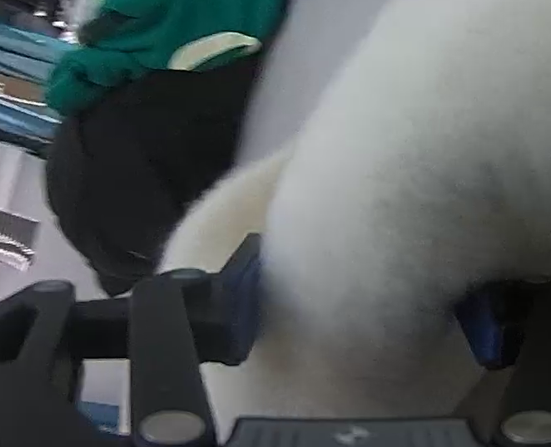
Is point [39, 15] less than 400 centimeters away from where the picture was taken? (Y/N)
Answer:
Y
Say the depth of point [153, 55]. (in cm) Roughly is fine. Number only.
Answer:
70
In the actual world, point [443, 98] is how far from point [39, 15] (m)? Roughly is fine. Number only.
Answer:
2.04
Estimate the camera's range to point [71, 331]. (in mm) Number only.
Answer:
89
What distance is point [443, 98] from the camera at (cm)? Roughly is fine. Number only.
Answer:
10
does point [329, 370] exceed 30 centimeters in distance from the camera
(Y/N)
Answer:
N
